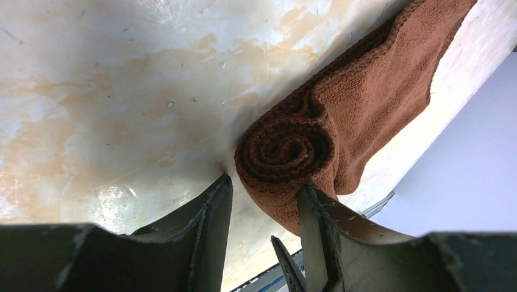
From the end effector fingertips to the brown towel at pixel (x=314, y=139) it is 0.037 m.
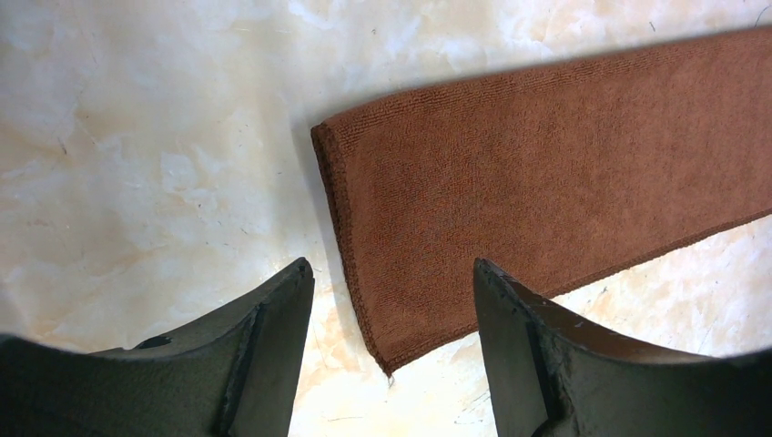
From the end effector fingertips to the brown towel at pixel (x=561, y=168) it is 0.141 m.
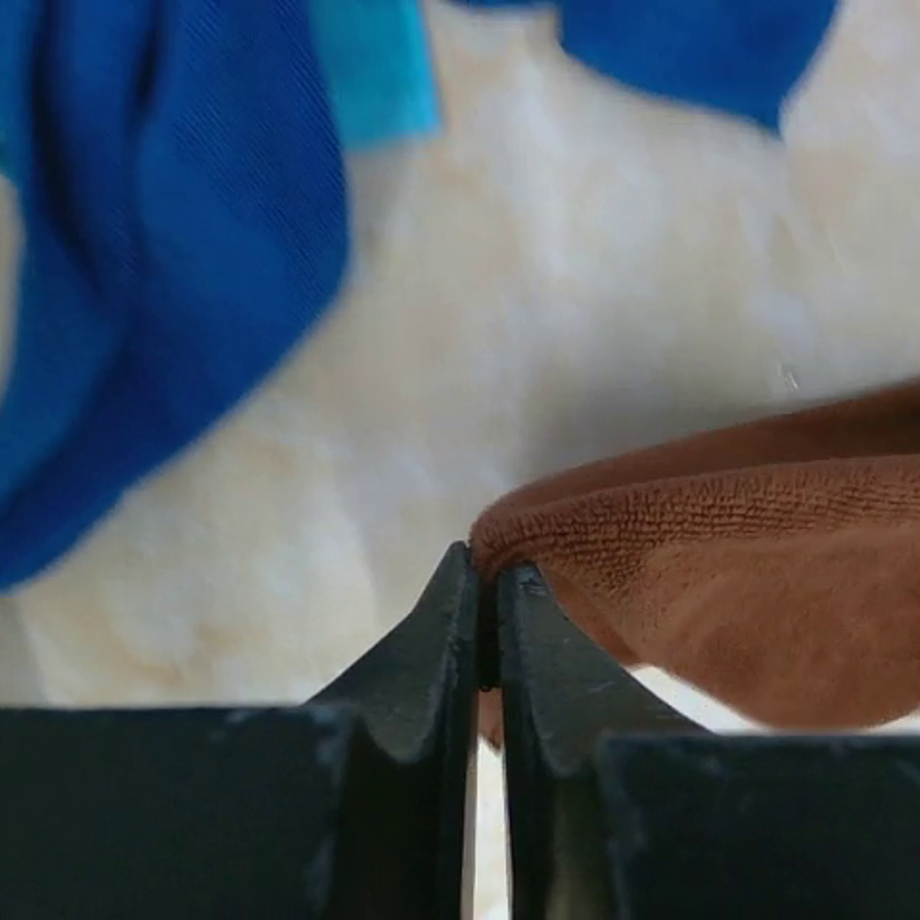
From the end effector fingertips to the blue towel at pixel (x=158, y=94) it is 0.116 m.
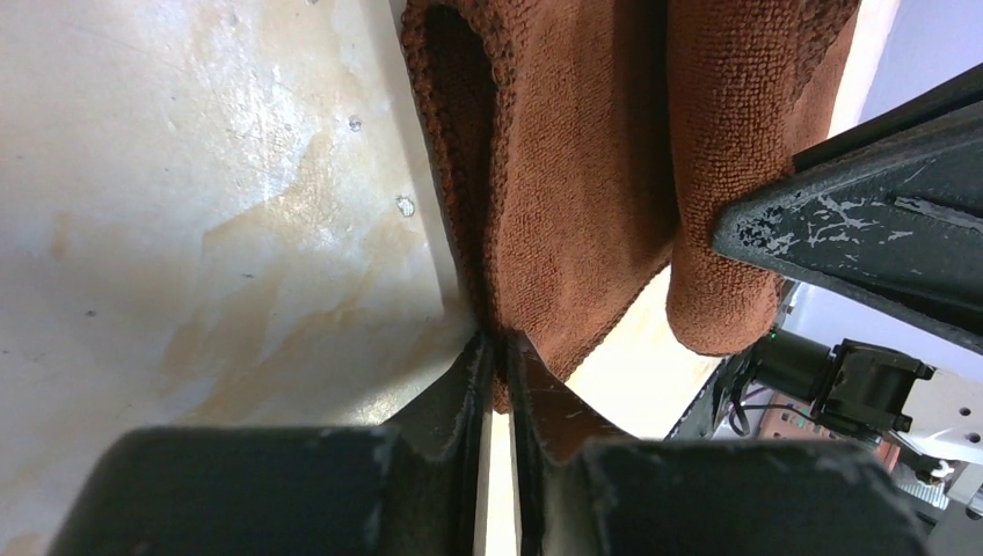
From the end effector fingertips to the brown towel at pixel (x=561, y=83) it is 0.074 m.
